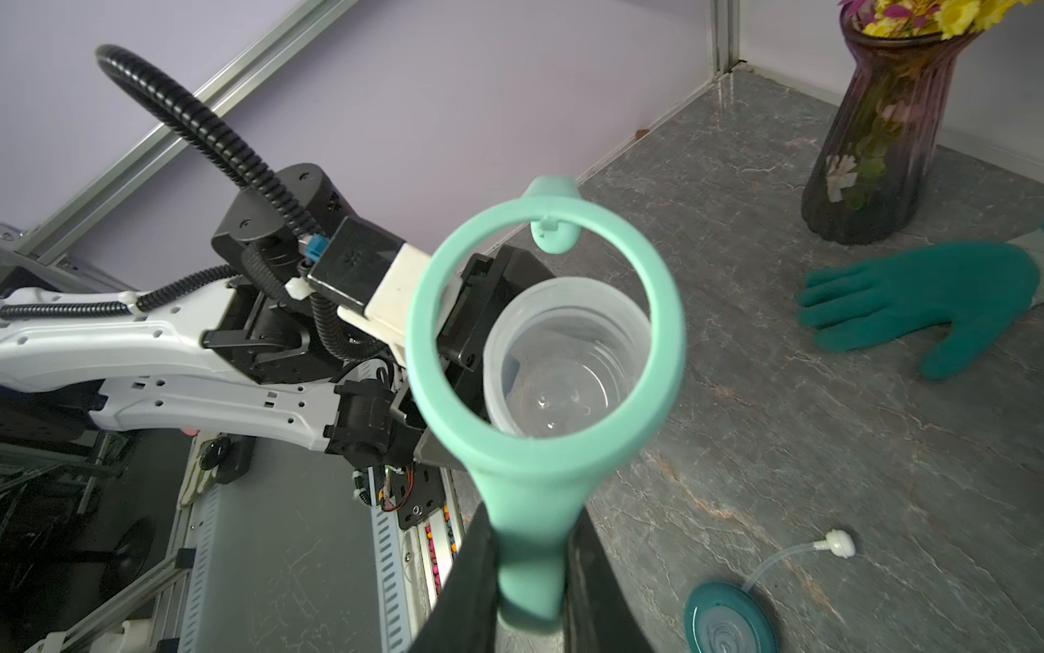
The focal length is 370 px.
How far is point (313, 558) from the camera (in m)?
0.526
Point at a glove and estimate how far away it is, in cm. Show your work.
Location: (955, 287)
Edge pixels: (910, 251), (935, 378)
Size in pixels = sqrt((935 - 910)^2 + (378 - 251)^2) = 129 px
Actual size ≈ 12.4 cm
Depth = focal length * actual size / size in pixels = 370 * 12.4 / 129 = 35.6 cm
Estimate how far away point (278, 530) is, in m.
0.579
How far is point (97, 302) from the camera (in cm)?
26.7
